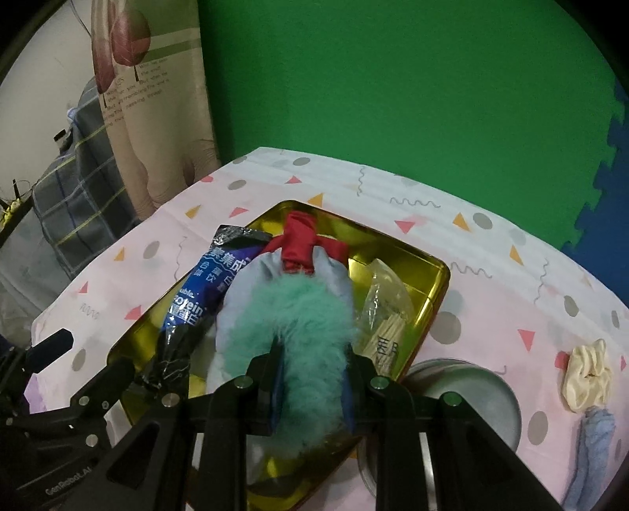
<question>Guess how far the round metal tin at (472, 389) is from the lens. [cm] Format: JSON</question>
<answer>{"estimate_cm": 11.1}</answer>
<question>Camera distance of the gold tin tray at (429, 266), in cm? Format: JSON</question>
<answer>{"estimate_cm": 17.6}</answer>
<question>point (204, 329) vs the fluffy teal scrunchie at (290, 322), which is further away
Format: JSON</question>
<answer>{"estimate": "point (204, 329)"}</answer>
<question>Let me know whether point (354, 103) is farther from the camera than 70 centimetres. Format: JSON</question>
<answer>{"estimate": false}</answer>
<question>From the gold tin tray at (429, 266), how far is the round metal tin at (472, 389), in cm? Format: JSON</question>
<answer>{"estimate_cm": 10.0}</answer>
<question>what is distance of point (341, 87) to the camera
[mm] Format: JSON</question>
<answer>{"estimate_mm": 304}</answer>
